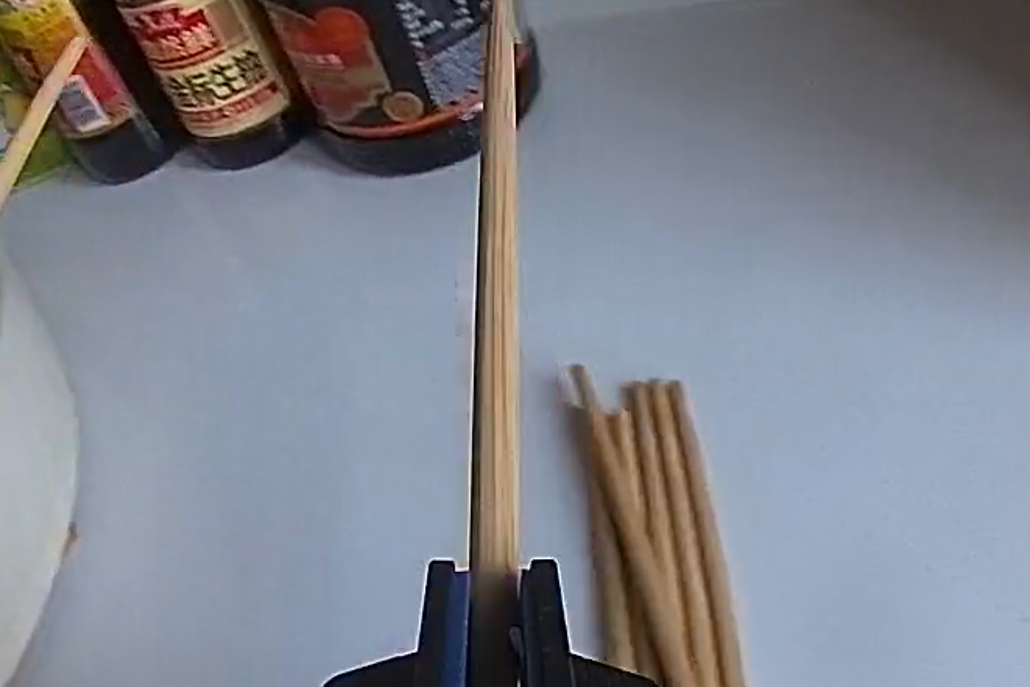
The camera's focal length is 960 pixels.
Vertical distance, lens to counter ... 24.6 centimetres
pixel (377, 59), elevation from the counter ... 6.1 centimetres
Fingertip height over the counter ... 12.5 centimetres
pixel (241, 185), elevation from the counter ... 0.0 centimetres
